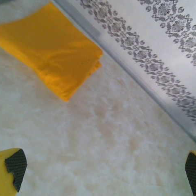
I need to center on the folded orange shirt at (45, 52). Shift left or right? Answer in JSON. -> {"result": "left"}
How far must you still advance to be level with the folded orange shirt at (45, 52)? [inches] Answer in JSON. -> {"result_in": 11.5}
